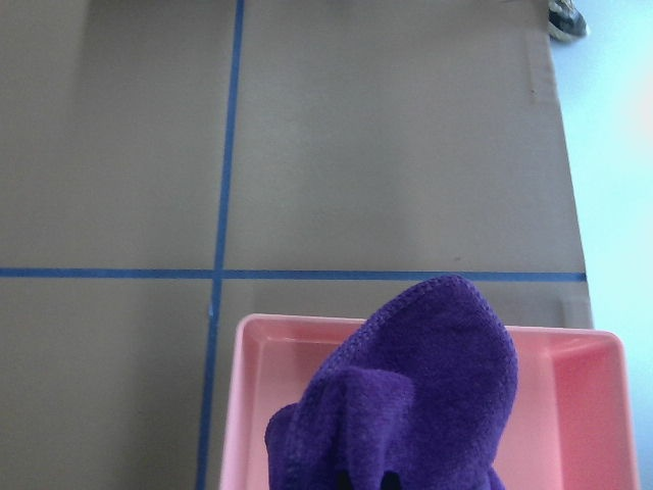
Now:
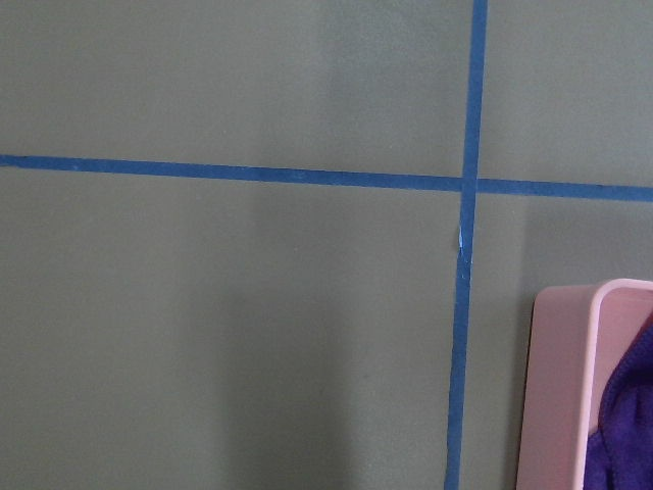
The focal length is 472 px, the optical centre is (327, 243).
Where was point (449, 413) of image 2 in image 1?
[202, 434]
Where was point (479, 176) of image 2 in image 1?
[223, 268]
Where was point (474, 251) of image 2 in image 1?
[220, 317]
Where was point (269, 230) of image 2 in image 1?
[79, 310]
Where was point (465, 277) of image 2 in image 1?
[214, 335]
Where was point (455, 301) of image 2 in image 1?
[207, 352]
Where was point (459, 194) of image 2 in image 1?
[211, 280]
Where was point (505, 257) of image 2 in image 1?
[240, 320]
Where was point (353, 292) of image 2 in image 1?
[136, 351]
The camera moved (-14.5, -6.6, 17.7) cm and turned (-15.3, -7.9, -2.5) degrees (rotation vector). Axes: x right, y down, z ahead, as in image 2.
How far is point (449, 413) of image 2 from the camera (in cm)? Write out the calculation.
Same point in image 1: (202, 434)
Lens distortion: small
Corrected for the turn = (202, 434) rotated by (15.3, 7.9, 2.5) degrees = (271, 292)
Disparity in x = 271 - 449 = -178 px
Pixels from centre = 271 - 327 = -56 px
Depth = (focal length * move right - pixels from centre * move ahead) / disparity = (472 * (-14.5) - (-56) * 17.7) / (-178) = (-6844 - (-991.2)) / (-178) = -5852.8 / (-178) = 32.9 cm
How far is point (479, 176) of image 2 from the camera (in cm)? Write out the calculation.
Same point in image 1: (223, 268)
Lens distortion: small
Corrected for the turn = (223, 268) rotated by (15.3, 7.9, 2.5) degrees = (290, 138)
Disparity in x = 290 - 479 = -189 px
Pixels from centre = 290 - 327 = -37 px
Depth = (focal length * move right - pixels from centre * move ahead) / disparity = (472 * (-14.5) - (-37) * 17.7) / (-189) = (-6844 - (-654.9)) / (-189) = -6189.1 / (-189) = 32.7 cm
